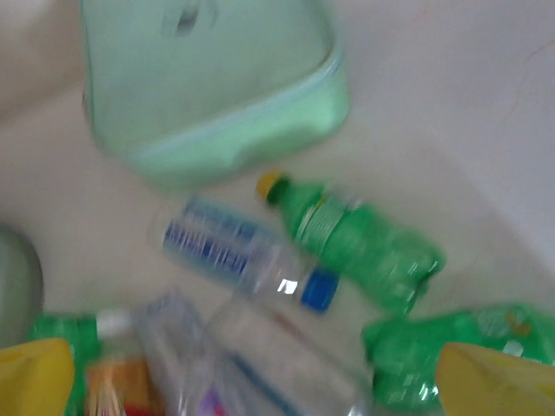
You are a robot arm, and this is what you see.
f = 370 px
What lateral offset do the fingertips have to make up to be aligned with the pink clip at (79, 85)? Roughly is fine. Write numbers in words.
no pink clip in view
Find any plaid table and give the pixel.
no plaid table in view
